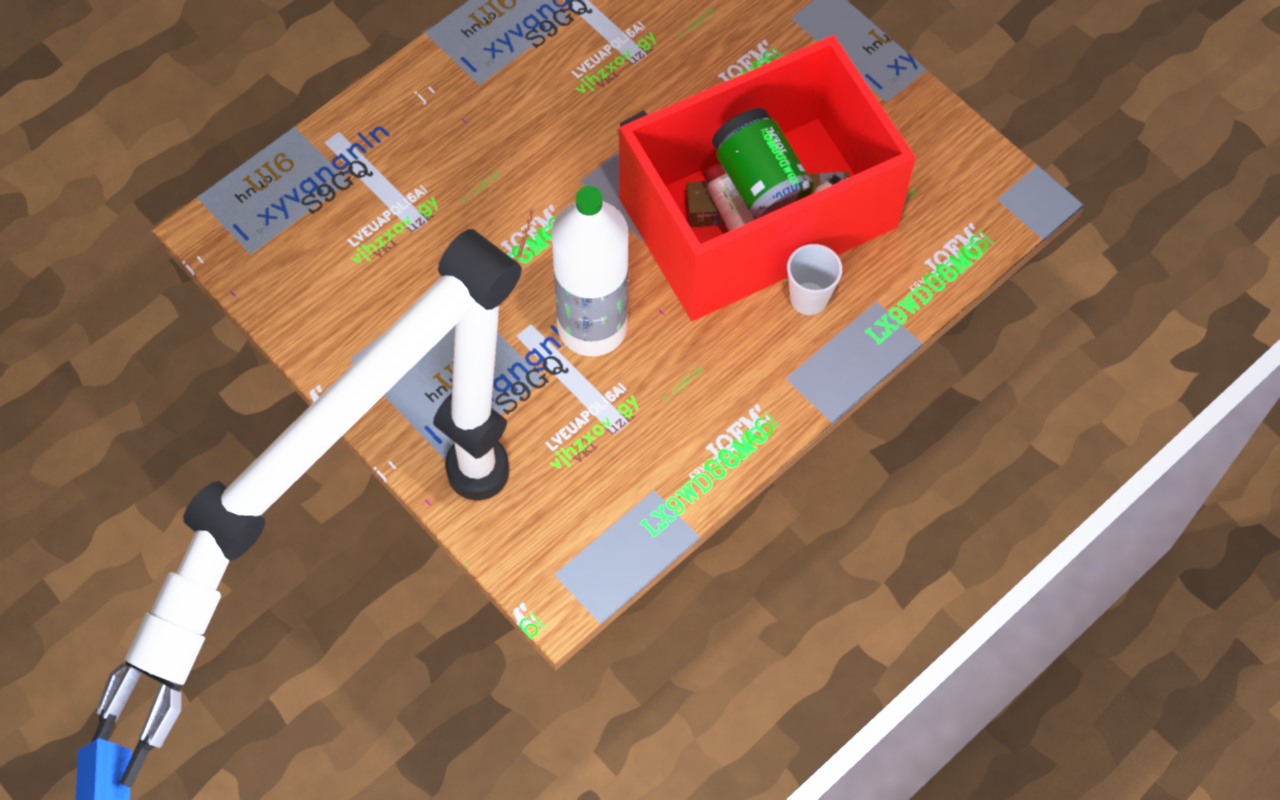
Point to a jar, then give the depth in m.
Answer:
(761, 162), 2.379 m

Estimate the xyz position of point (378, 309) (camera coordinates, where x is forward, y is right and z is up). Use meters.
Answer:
(2.487, -0.329, 0.114)

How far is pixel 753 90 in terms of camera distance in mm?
2461

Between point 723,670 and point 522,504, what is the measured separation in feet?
2.193

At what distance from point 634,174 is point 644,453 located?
34.3 centimetres

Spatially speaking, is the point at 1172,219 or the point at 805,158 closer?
the point at 805,158

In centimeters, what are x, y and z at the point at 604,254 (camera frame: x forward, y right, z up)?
(224.7, -4.0, 16.5)

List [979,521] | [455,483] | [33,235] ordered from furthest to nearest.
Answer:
[33,235], [979,521], [455,483]

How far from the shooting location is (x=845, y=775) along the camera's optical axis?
2.050m

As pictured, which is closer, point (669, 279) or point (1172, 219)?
point (669, 279)

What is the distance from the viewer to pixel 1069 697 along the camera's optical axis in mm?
2915

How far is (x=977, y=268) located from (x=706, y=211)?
353mm

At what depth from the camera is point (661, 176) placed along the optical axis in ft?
8.320

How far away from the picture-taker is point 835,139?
2.582 meters

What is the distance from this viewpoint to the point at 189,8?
341.5cm

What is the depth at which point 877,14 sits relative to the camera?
342.4 cm

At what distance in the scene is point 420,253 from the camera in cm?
252.1

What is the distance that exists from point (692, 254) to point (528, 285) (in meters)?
0.260
